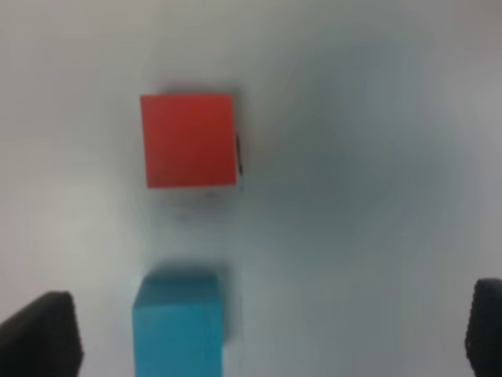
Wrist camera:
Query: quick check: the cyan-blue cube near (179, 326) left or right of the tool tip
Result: Going by the photo, left.
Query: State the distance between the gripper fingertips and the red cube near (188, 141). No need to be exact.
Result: The red cube near (188, 141) is 11 centimeters away.
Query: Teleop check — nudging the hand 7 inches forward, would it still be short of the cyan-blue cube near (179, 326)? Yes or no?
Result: No.
